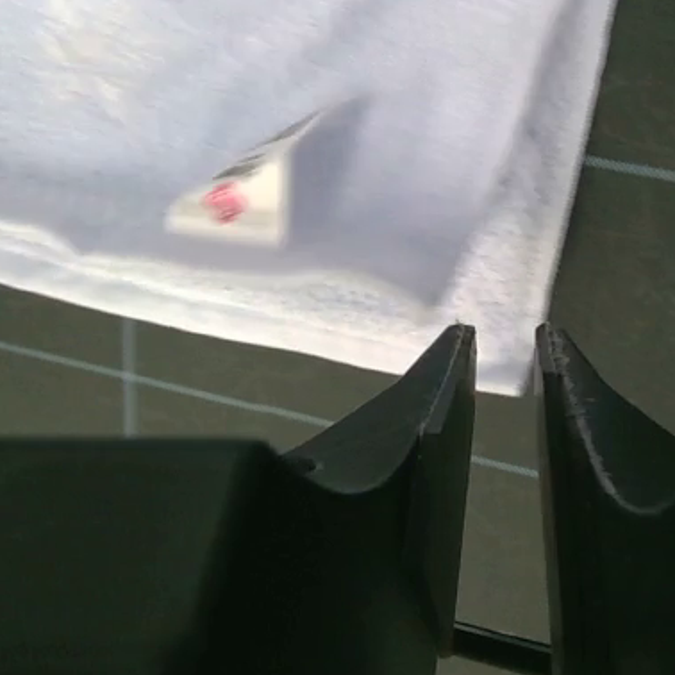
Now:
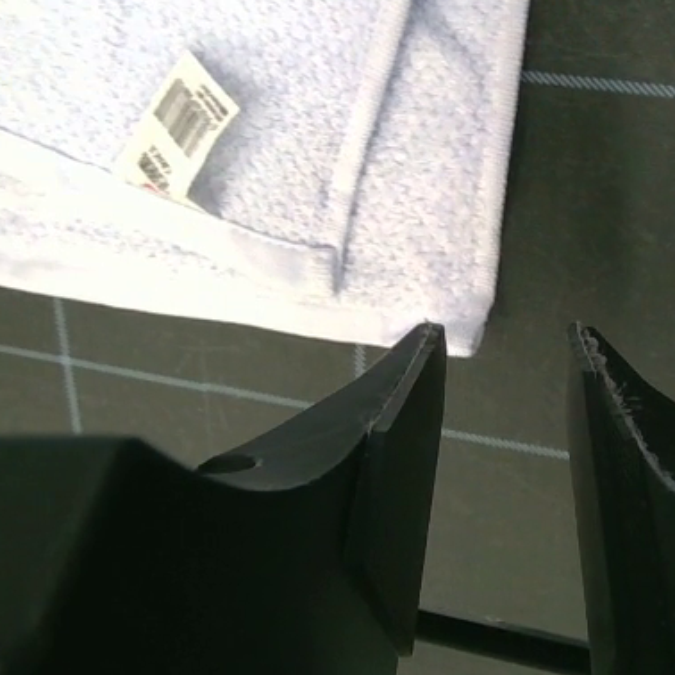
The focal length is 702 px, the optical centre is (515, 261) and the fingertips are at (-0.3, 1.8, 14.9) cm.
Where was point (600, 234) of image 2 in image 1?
[636, 297]
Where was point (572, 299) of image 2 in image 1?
[606, 350]
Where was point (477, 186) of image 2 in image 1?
[535, 249]
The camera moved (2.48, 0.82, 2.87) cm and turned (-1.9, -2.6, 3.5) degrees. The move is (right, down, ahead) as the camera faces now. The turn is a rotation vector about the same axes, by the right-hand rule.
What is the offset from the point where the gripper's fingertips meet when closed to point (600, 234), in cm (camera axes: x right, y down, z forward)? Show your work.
Match in image 1: (636, 297)
Lens distortion: small
Corrected for the turn = (636, 297) rotated by (1.9, 2.6, -3.5) degrees = (670, 265)
Disparity in x = 670 − 600 = 70 px
Pixels from centre = 670 − 515 = 155 px
Depth = (focal length × move right − pixels from centre × move ahead) / disparity = (702 × 2.48 − 155 × 2.87) / 70 = (1740.96 − 444.85) / 70 = 1296.11 / 70 = 18.5 cm
Right of the camera = (x − centre x) × depth / focal length = (600 − 515) × 18.5 / 702 = 2.2 cm
Down from the camera = (y − centre y) × depth / focal length = (234 − 261) × 18.5 / 702 = -0.7 cm
From the fingertips = (right, down, depth) − fingertips = (2.2, -0.7, 18.5) − (-0.3, 1.8, 14.9) = (2.5, -2.5, 3.6) cm
Between the fingers? no
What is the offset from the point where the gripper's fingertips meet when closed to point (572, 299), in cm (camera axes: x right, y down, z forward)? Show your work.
Match in image 1: (606, 350)
Lens distortion: small
Corrected for the turn = (606, 350) rotated by (1.9, 2.6, -3.5) degrees = (643, 320)
Disparity in x = 643 − 572 = 71 px
Pixels from centre = 643 − 515 = 128 px
Depth = (focal length × move right − pixels from centre × move ahead) / disparity = (702 × 2.48 − 128 × 2.87) / 71 = (1740.96 − 367.36) / 71 = 1373.6 / 71 = 19.3 cm
Right of the camera = (x − centre x) × depth / focal length = (572 − 515) × 19.3 / 702 = 1.6 cm
Down from the camera = (y − centre y) × depth / focal length = (299 − 261) × 19.3 / 702 = 1.0 cm
From the fingertips = (right, down, depth) − fingertips = (1.6, 1.0, 19.3) − (-0.3, 1.8, 14.9) = (1.9, -0.8, 4.4) cm
Between the fingers? no
